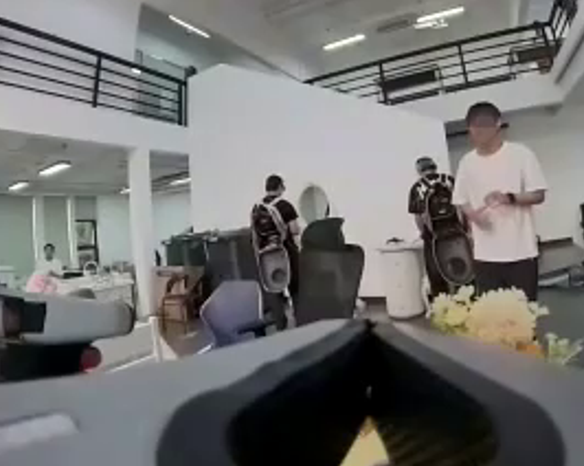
distance camera the point at (x=135, y=201) About 15.5 ft
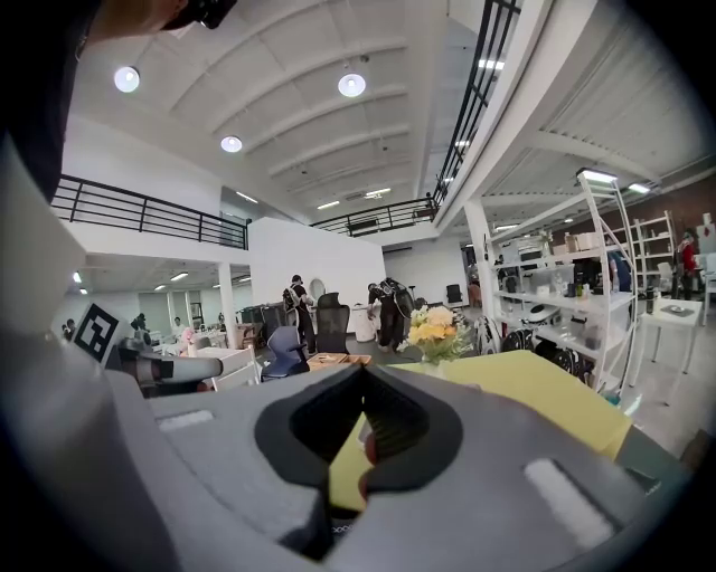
distance camera the point at (x=369, y=255) About 12.9 ft
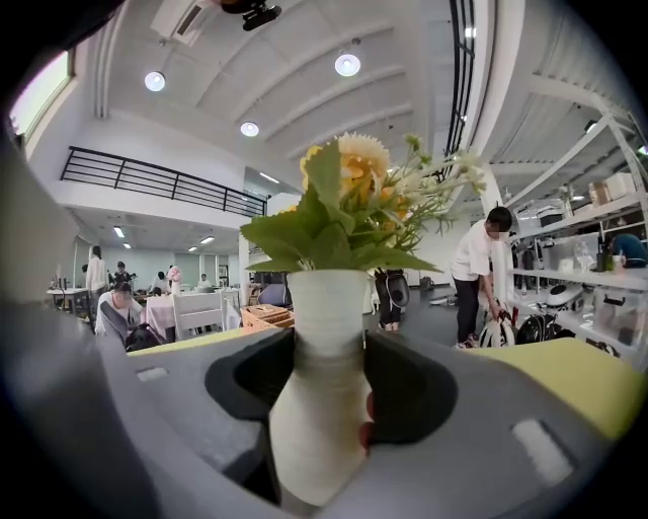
distance camera the point at (x=234, y=198) About 14.7 ft
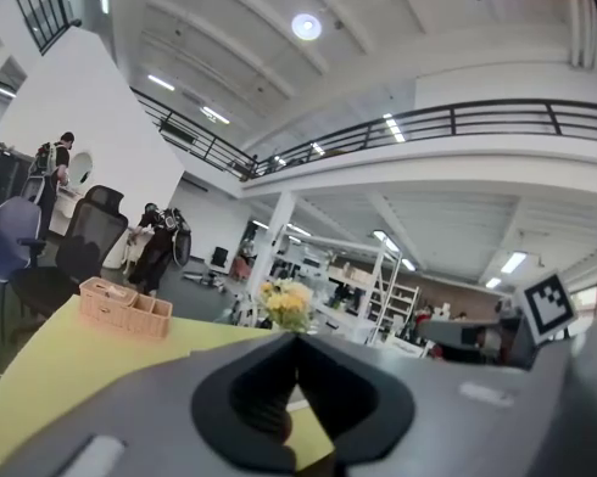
distance camera the point at (x=240, y=170) About 17.9 ft
